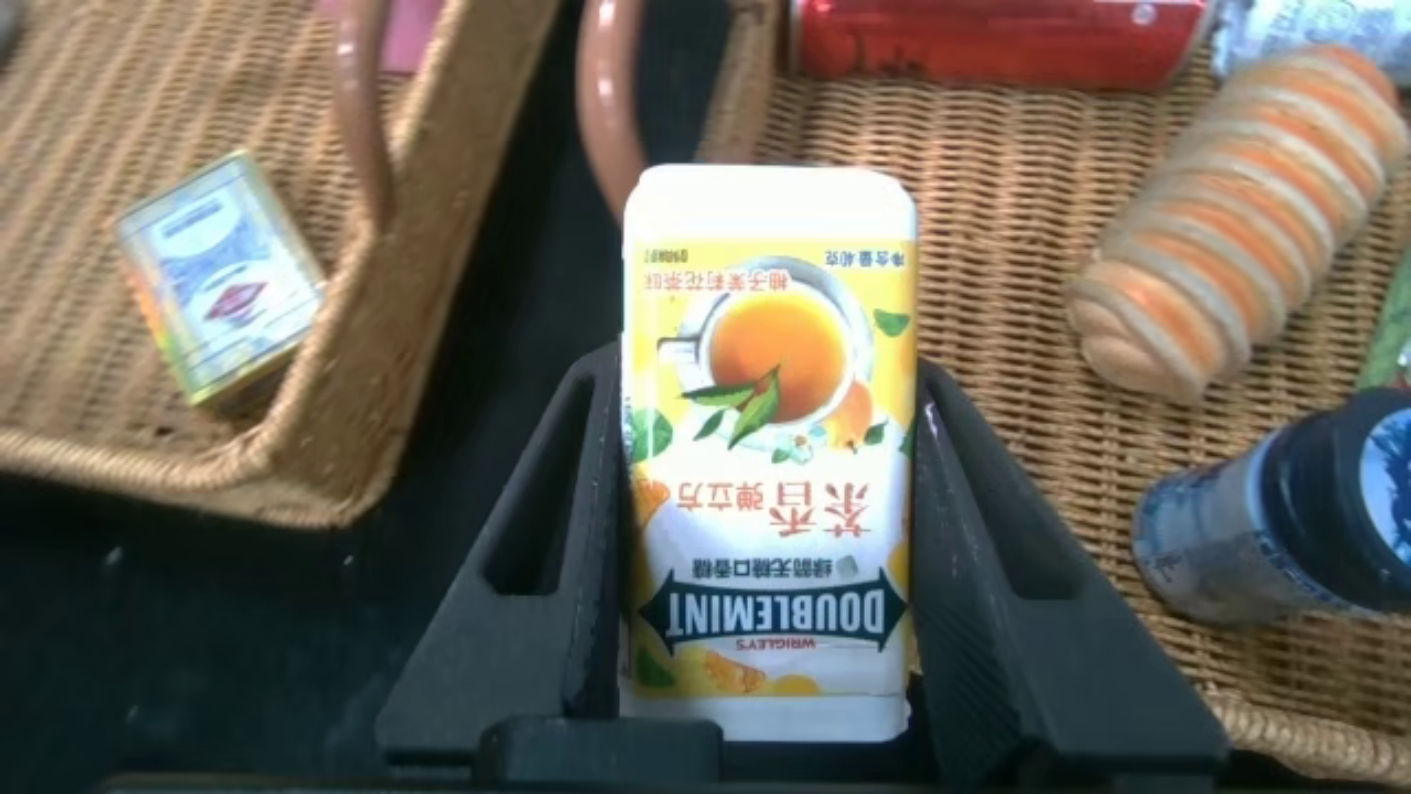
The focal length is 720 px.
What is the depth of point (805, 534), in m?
0.10
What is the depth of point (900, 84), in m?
0.31
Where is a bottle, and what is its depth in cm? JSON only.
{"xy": [1301, 519], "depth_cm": 16.2}
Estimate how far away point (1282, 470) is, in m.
0.17
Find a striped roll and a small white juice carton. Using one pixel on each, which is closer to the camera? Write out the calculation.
Striped roll: at (1235, 210), depth ≈ 22.8 cm
Small white juice carton: at (768, 263), depth ≈ 9.5 cm
Comparison: 9.5 < 22.8
Closer to the camera: small white juice carton
